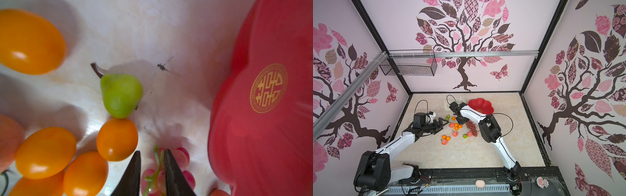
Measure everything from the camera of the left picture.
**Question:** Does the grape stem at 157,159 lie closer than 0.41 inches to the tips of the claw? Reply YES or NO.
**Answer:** NO.

